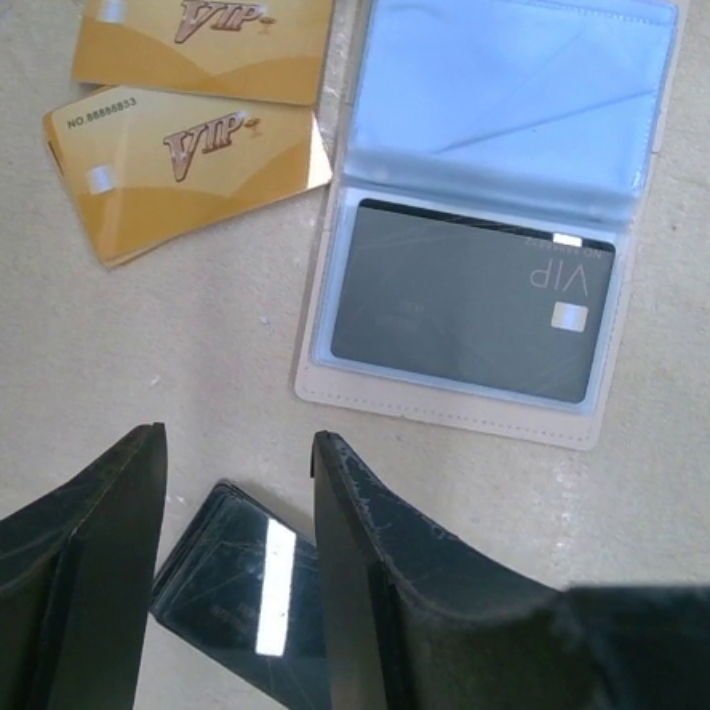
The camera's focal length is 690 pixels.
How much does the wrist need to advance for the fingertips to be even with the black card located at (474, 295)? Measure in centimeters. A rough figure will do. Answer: 8 centimeters from the fingertips.
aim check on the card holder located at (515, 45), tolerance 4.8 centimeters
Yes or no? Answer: no
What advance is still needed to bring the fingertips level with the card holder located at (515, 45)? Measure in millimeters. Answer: 138 millimeters ahead.
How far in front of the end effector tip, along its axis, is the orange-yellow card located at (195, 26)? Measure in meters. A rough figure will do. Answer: 0.16 meters along the approach axis.
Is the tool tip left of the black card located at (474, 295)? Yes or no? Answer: yes
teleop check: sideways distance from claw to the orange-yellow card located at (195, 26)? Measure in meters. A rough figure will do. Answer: 0.02 meters to the left.
